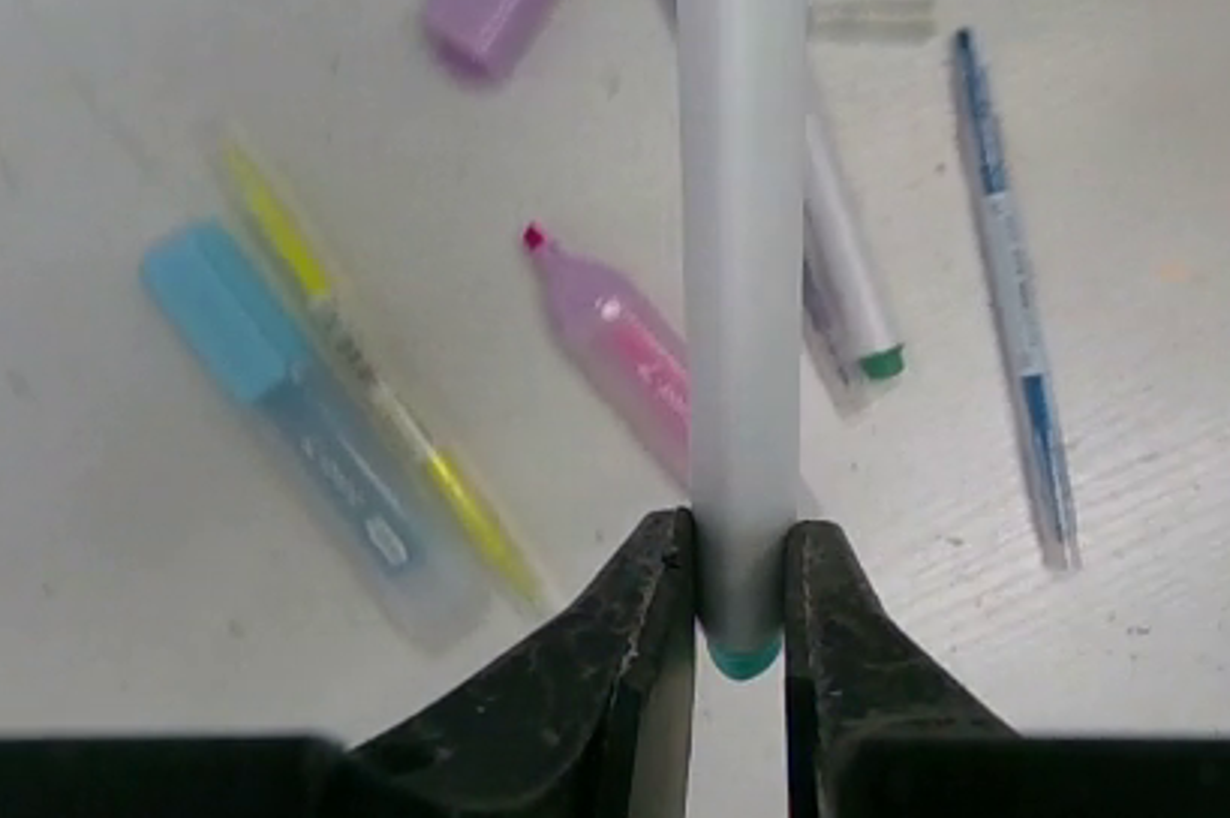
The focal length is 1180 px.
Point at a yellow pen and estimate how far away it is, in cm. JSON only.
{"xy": [275, 221], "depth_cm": 29.4}
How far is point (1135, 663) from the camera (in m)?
0.323
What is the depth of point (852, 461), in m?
0.314
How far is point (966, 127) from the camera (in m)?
0.314
